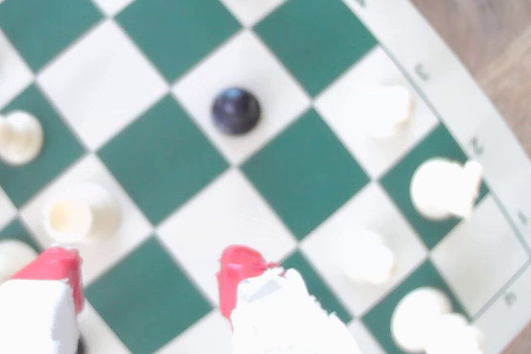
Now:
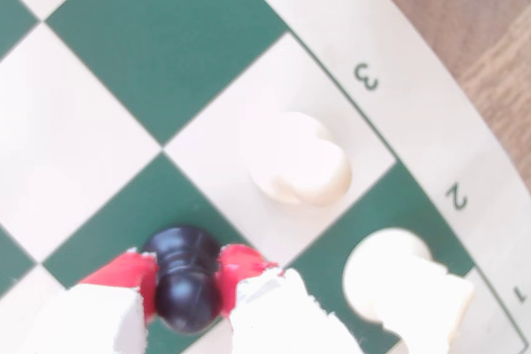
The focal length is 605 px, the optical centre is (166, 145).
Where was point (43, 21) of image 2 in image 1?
[249, 28]
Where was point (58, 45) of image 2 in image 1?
[257, 42]
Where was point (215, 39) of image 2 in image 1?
[342, 46]
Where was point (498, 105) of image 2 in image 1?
[500, 95]
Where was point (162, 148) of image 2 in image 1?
[312, 103]
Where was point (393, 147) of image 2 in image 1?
[437, 112]
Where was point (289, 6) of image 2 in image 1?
[380, 31]
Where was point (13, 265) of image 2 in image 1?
[219, 167]
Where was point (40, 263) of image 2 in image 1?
[237, 167]
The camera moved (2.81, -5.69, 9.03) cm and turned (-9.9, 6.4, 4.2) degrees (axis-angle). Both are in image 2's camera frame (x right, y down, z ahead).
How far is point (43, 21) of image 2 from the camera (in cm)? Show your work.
Match in image 1: (249, 28)
Lens distortion: too large to triangulate
Depth by eye ≈ 12.3 cm
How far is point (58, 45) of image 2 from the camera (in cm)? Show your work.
Match in image 1: (257, 42)
Lens distortion: small
Corrected for the turn = (257, 42) rotated by (9.9, -6.4, -4.2) degrees = (179, -73)
Parallax in x = 179 − 58 = 121 px
Pixels from centre = 179 − 166 = 13 px
Depth = (focal length × move right − pixels from centre × move ahead) ÷ parallax = (605 × 2.81 − 13 × 9.03) ÷ 121 = (1700.05 − 117.39) ÷ 121 = 1582.66 ÷ 121 = 13.1 cm
